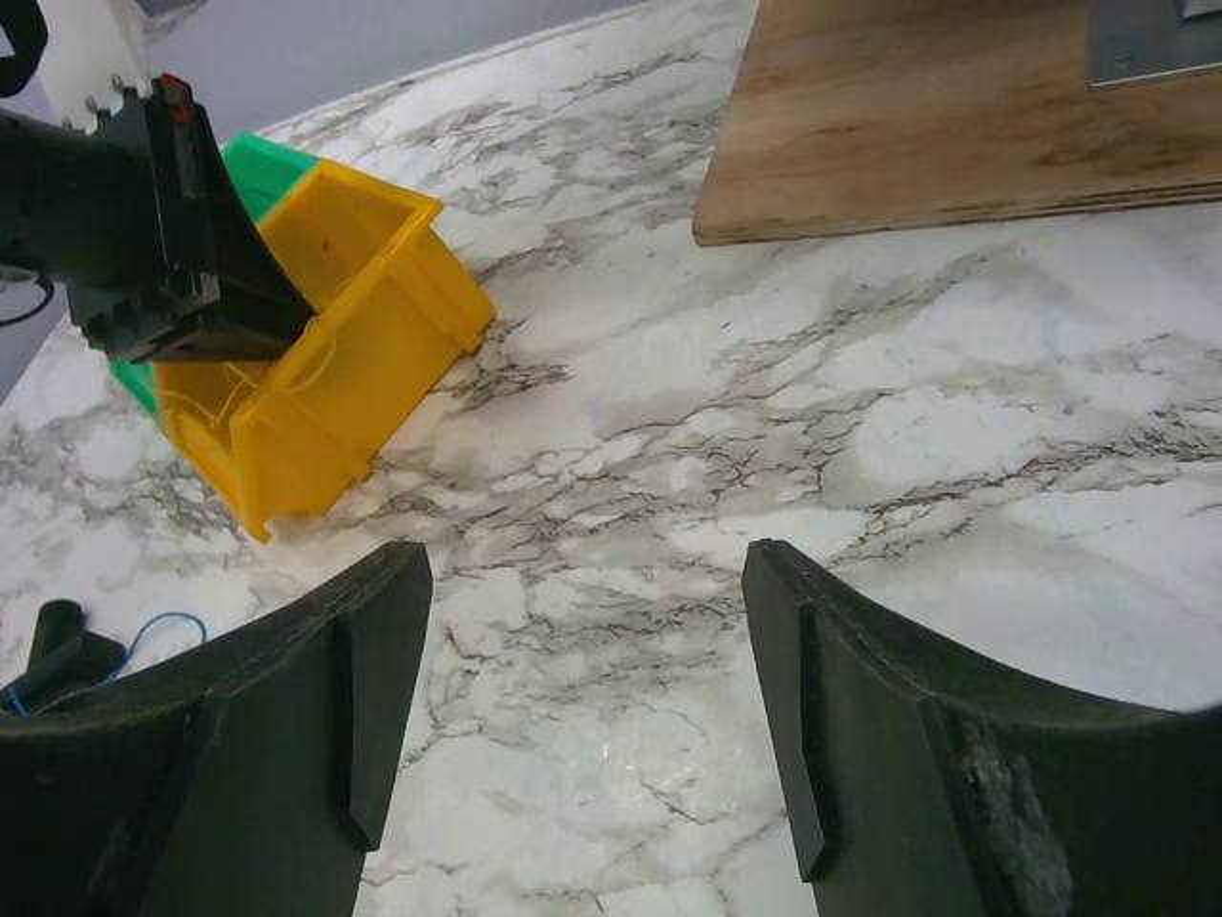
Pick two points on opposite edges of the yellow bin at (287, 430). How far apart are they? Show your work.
Physical span ≈ 18.5 cm
Edge pixels: (204, 474), (439, 203)
Span in pixels = sqrt((439 - 204)^2 + (474 - 203)^2) = 359 px
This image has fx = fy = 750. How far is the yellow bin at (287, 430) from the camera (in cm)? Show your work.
Distance = focal length * physical span / span in pixels = 750 * 18.5 / 359 = 38.6 cm
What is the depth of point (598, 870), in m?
0.249
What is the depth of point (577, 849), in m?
0.255
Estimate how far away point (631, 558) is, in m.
0.305
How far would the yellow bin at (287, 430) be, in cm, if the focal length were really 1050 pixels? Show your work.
Distance = focal length * physical span / span in pixels = 1050 * 18.5 / 359 = 54.1 cm
